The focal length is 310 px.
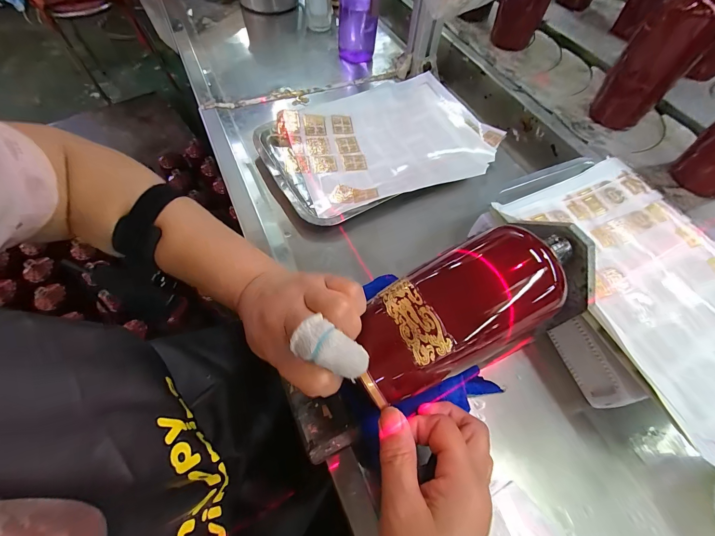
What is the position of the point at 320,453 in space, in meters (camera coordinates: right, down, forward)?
(-0.028, 0.141, 0.232)

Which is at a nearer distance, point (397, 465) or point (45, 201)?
point (397, 465)

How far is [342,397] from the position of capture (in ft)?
0.90

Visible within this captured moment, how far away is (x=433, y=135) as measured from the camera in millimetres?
481

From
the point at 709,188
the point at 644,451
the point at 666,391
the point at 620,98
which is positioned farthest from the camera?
the point at 620,98

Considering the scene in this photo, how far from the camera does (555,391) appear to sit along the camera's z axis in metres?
0.33

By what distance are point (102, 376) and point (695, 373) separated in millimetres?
458

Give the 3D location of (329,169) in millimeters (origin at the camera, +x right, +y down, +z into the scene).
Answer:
(-40, -141, 439)

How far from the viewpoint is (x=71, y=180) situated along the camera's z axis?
0.26 meters

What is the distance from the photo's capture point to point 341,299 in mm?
191

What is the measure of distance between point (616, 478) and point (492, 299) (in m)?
0.22

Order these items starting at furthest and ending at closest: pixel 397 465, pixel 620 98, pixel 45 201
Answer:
pixel 620 98, pixel 45 201, pixel 397 465

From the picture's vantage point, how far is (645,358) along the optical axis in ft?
0.88

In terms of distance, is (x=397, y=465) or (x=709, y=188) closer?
(x=397, y=465)

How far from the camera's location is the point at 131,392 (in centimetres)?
18.8

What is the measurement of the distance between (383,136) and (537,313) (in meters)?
0.37

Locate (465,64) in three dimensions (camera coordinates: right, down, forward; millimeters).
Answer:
(199, -374, 562)

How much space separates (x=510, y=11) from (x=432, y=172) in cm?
40.3

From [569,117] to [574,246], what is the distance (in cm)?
37.5

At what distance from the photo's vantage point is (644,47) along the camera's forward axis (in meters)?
0.42

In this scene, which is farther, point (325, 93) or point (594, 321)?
point (325, 93)

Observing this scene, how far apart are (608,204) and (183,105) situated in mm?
1868

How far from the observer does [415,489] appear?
17.2cm
